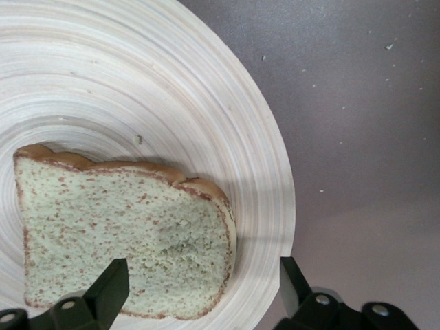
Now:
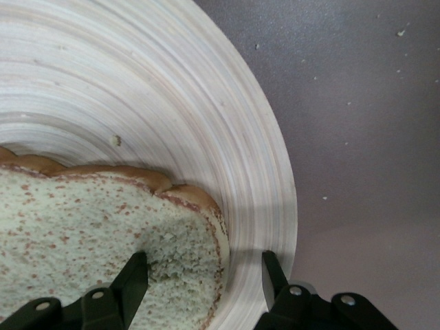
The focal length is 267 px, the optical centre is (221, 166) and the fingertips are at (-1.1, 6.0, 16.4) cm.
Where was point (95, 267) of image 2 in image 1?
[118, 251]
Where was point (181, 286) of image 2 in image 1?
[195, 267]
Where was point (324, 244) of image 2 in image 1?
[320, 231]
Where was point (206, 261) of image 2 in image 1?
[217, 245]
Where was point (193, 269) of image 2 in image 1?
[206, 252]
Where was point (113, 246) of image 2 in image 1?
[134, 232]
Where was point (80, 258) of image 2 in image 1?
[106, 243]
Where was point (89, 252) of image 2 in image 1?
[114, 237]
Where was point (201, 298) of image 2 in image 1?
[212, 278]
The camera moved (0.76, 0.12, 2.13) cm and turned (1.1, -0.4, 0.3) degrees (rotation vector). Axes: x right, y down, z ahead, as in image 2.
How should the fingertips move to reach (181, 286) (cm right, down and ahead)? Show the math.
Same point in image 1: (195, 267)
Lens distortion: small
Corrected for the turn = (195, 267) rotated by (-1.1, 0.4, -0.3) degrees = (197, 273)
Shift in x = 197 − 181 = 16 px
Pixels from centre = 197 − 221 = -24 px
Depth = (focal length × move right − pixels from centre × move ahead) ÷ shift = (267 × 0.76 − (-24) × 2.13) ÷ 16 = (202.92 − (-51.12)) ÷ 16 = 254.04 ÷ 16 = 15.9 cm
Right of the camera = (x − centre x) × depth ÷ focal length = (181 − 221) × 15.9 ÷ 267 = -2.4 cm
Down from the camera = (y − centre y) × depth ÷ focal length = (286 − 166) × 15.9 ÷ 267 = 7.1 cm
Offset = (right, down, depth) − fingertips = (-2.4, 7.1, 15.9) − (-1.1, 6.0, 16.4) = (-1.3, 1.1, -0.5) cm
Would the fingertips close on that exact spot? maybe
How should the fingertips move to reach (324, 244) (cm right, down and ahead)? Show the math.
Same point in image 1: (320, 231)
Lens distortion: small
Corrected for the turn = (320, 231) rotated by (-1.1, 0.4, -0.3) degrees = (323, 236)
Shift in y = 236 − 244 = -8 px, too small to triangulate
Depth by eye ≈ 19.4 cm
Right of the camera = (x − centre x) × depth ÷ focal length = (324 − 221) × 19.4 ÷ 267 = 7.5 cm
Down from the camera = (y − centre y) × depth ÷ focal length = (244 − 166) × 19.4 ÷ 267 = 5.7 cm
Offset = (right, down, depth) − fingertips = (7.5, 5.7, 19.4) − (-1.1, 6.0, 16.4) = (8.6, -0.3, 3.0) cm
Would the fingertips close on that exact spot? no
